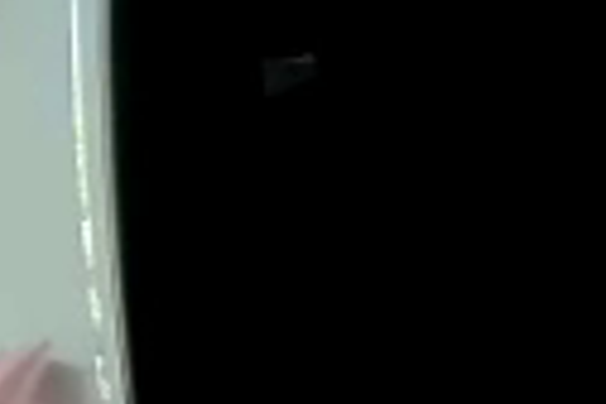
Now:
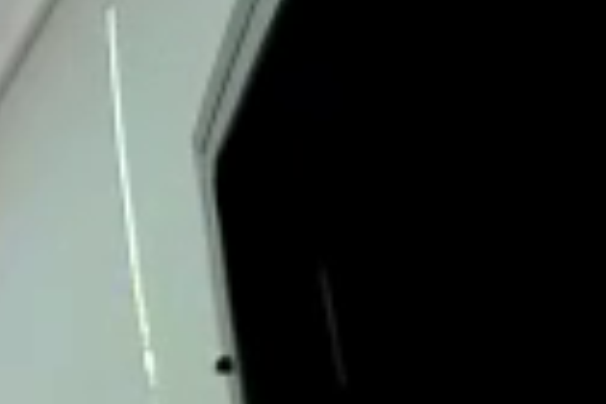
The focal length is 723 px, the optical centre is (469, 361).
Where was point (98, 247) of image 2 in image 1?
[41, 71]
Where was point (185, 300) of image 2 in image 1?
hidden
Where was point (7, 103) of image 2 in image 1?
out of view
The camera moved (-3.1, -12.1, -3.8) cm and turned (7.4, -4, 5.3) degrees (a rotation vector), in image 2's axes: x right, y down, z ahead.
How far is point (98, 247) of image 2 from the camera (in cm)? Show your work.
In image 1: (41, 71)
Lens distortion: too large to triangulate
Depth ≈ 186.6 cm
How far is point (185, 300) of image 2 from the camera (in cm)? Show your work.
In image 1: hidden, so can't triangulate
Depth ≈ 156.5 cm
